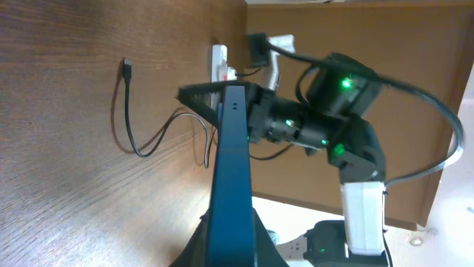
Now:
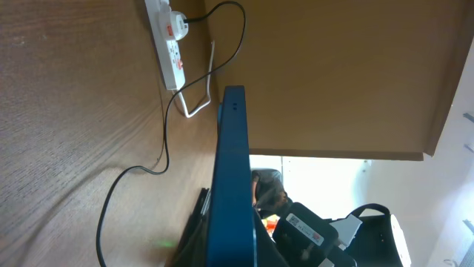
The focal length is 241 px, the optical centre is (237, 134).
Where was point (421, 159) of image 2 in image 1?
[415, 229]
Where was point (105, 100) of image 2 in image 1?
[179, 112]
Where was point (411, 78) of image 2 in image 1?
[405, 153]
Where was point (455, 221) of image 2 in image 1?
out of view
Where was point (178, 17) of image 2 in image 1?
[232, 71]
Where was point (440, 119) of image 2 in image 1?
[430, 193]
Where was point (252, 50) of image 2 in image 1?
hidden
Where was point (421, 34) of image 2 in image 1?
[413, 118]
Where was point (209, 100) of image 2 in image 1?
hidden
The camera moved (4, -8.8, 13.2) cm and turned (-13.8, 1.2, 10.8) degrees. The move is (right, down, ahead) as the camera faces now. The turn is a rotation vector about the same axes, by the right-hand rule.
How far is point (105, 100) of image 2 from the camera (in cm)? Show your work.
Match in image 1: (179, 112)
Lens distortion: small
With the camera's turn undone = (179, 112) rotated by (13.8, -1.2, -10.8) degrees = (162, 64)
Disparity in x = 162 - 105 = 57 px
Pixels from centre = 162 - 237 = -75 px
Depth = (focal length * move right - pixels from centre * move ahead) / disparity = (241 * 4 - (-75) * 13.2) / 57 = (964 - (-990)) / 57 = 1954 / 57 = 34.3 cm
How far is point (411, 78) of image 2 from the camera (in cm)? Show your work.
Match in image 1: (405, 153)
Lens distortion: small
With the camera's turn undone = (405, 153) rotated by (13.8, -1.2, -10.8) degrees = (397, 63)
Disparity in y = 63 - 78 = -15 px
Pixels from centre = 63 - 134 = -71 px
Depth = (focal length * move down - pixels from centre * move ahead) / disparity = (241 * (-8.8) - (-71) * 13.2) / (-15) = (-2120.8 - (-937.2)) / (-15) = -1183.6 / (-15) = 78.9 cm
